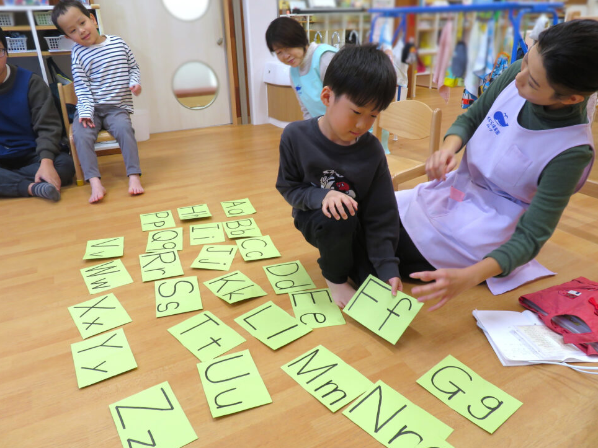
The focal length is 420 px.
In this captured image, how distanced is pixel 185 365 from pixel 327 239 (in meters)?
0.43

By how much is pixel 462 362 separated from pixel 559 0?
852mm

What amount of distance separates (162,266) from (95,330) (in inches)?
11.8

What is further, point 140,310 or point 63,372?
point 140,310

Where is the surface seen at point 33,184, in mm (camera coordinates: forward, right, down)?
(1782, -1105, -163)

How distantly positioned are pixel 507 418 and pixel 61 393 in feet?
2.85

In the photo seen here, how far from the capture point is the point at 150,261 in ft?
4.30

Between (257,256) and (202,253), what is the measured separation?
18 centimetres

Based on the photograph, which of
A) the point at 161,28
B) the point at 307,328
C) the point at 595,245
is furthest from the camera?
the point at 161,28

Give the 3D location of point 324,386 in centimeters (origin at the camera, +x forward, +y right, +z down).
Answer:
(86, 5, 33)

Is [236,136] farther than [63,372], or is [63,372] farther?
[236,136]

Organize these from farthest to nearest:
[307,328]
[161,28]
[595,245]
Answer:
[161,28], [595,245], [307,328]

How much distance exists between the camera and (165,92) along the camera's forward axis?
2755 mm

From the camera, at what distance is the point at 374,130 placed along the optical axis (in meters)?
1.64

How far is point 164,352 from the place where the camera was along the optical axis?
961 mm

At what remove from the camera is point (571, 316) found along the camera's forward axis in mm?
985

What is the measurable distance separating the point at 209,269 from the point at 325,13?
1069 millimetres

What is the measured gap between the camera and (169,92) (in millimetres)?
2765

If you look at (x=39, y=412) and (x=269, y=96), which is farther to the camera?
(x=269, y=96)

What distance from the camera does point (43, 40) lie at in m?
2.19

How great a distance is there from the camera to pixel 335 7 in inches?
10.5

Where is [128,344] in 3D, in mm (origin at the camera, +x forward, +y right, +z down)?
(977, -390, 276)

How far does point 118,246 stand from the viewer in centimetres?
140
